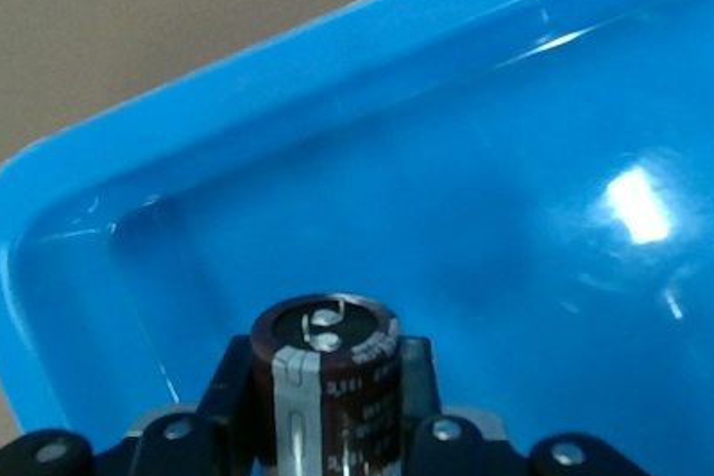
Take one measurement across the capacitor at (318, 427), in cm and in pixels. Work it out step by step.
Real size: about 2.5 cm
Edges: (264, 430), (400, 423)
Size in the image = sqrt((400 - 264)^2 + (430 - 423)^2) = 136 px
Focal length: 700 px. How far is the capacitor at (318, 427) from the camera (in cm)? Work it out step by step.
Distance = focal length * real size / size in the image = 700 * 2.5 / 136 = 12.9 cm
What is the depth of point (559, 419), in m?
0.180
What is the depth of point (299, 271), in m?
0.183
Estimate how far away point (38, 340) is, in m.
0.170
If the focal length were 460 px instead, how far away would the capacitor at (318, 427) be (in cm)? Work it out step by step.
Distance = focal length * real size / size in the image = 460 * 2.5 / 136 = 8.5 cm
